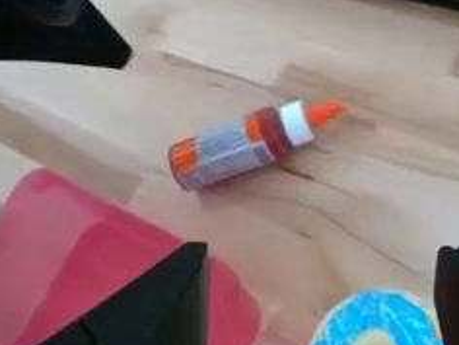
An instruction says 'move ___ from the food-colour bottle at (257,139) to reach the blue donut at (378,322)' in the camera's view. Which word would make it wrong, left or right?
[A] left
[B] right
A
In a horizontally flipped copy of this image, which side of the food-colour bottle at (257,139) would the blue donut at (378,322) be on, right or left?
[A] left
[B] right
A
